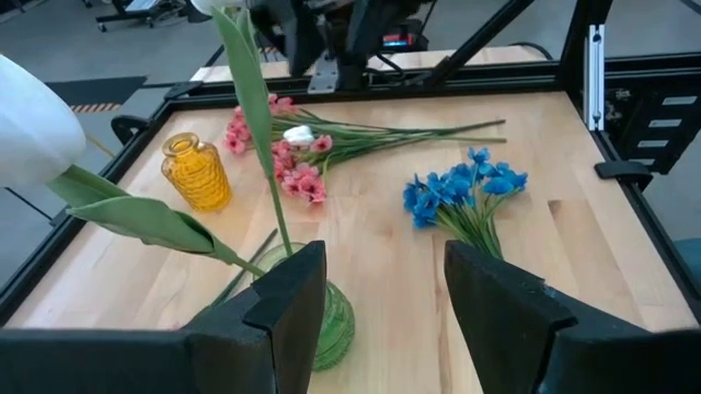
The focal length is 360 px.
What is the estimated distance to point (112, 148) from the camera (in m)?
2.394

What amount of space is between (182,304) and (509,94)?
0.596 m

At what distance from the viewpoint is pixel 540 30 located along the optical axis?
2.684m

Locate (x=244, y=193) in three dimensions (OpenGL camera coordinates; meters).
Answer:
(-0.159, 0.011, -0.520)

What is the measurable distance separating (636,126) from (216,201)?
71.6 cm

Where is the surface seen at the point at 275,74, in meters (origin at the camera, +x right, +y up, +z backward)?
(-0.167, 0.269, -0.758)

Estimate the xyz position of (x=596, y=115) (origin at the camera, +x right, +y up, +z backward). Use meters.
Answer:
(0.364, 0.128, -0.526)

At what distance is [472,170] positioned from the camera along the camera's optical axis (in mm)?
442

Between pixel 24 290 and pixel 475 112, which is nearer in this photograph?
pixel 24 290

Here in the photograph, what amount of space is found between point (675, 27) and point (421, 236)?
329.7 centimetres

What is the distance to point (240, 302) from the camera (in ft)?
0.224

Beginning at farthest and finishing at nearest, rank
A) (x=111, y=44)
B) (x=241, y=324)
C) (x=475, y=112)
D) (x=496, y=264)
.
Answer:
(x=111, y=44)
(x=475, y=112)
(x=496, y=264)
(x=241, y=324)

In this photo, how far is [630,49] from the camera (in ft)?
7.807

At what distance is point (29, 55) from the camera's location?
3816mm

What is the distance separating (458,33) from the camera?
2882 millimetres

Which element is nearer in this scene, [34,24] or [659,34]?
[659,34]

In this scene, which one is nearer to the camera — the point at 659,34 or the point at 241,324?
the point at 241,324

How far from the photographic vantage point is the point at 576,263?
37.8 cm

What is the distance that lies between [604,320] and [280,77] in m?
0.766

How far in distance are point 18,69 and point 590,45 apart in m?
0.653

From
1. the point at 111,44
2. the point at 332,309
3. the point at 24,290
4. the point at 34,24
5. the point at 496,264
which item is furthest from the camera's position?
the point at 34,24

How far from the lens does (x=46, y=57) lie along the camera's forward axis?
370.4 cm

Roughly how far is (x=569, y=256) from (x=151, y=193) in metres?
0.576
